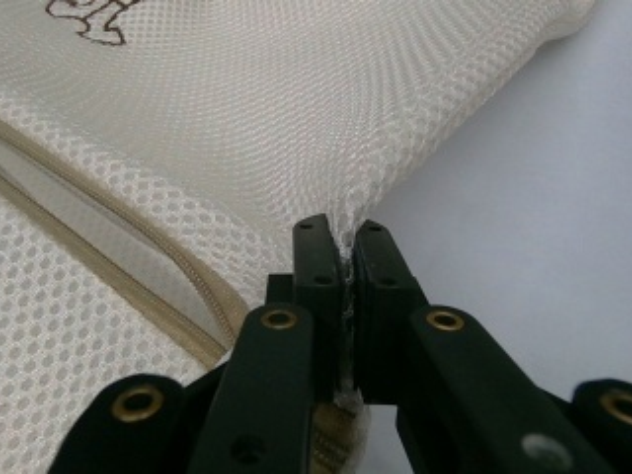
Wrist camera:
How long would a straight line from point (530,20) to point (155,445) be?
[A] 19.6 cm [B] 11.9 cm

A

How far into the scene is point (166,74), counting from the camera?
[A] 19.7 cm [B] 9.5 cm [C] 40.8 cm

A

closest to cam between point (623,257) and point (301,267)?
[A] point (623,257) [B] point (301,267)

B

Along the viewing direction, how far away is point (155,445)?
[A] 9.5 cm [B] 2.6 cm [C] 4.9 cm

C

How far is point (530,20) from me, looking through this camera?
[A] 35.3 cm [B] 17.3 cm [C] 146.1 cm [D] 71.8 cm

B

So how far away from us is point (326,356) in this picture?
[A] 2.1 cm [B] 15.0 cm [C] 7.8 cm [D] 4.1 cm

C

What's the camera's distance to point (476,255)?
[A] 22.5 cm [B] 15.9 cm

B

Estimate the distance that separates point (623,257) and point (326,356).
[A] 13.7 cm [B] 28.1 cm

A

